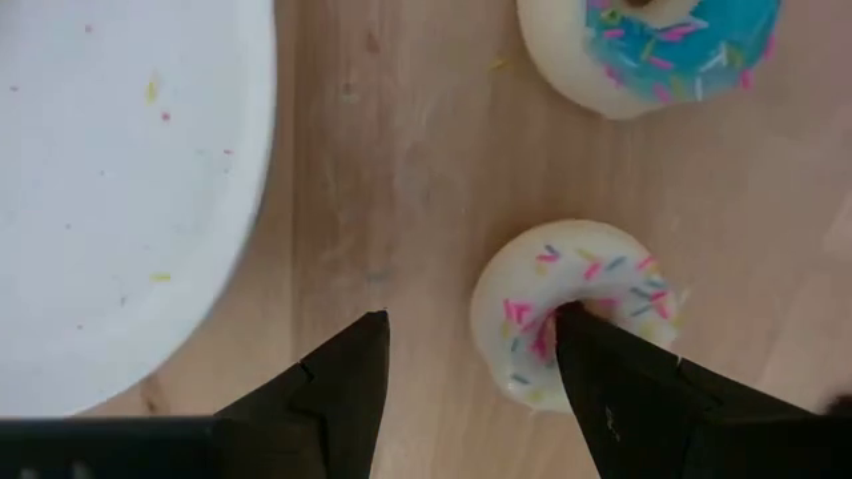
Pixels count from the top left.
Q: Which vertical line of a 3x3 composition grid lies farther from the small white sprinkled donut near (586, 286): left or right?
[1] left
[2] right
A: [1] left
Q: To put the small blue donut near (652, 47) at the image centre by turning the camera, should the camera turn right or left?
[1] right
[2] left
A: [1] right
